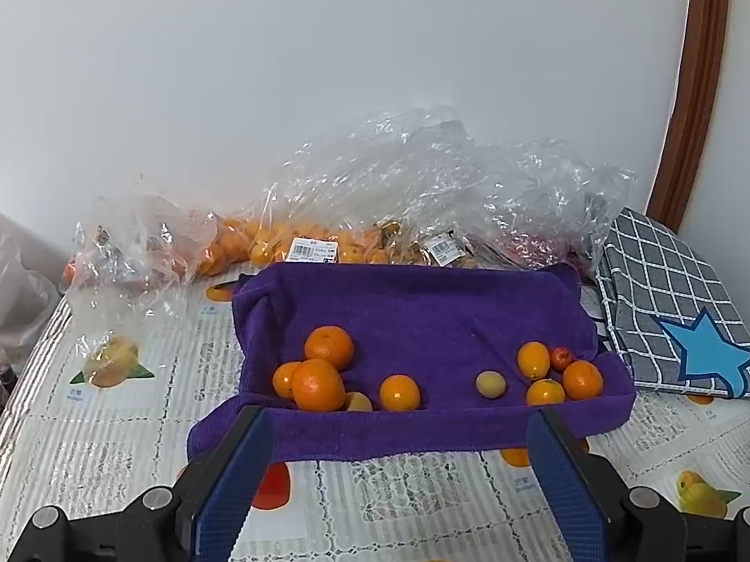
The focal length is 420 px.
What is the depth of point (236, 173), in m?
0.52
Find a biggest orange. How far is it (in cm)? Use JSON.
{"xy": [317, 385], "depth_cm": 30.2}
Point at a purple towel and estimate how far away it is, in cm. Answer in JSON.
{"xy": [436, 326], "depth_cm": 43.6}
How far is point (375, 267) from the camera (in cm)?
46.0
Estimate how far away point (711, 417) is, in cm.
35.2
